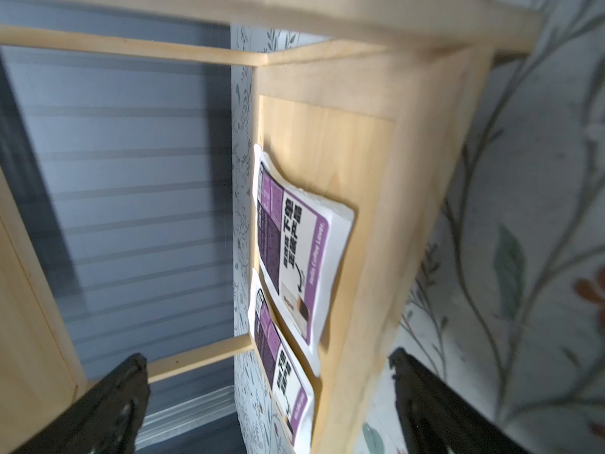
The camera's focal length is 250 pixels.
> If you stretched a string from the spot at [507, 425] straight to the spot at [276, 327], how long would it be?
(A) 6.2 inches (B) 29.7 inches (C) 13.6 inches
(A)
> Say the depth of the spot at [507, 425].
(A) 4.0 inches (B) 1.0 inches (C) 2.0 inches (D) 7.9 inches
(A)
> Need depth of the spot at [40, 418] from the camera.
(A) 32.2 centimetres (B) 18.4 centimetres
(B)
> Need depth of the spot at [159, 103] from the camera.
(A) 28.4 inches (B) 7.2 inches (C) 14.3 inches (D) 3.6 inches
(C)
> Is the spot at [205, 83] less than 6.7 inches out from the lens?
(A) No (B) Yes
(A)
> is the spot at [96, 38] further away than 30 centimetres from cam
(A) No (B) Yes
(A)
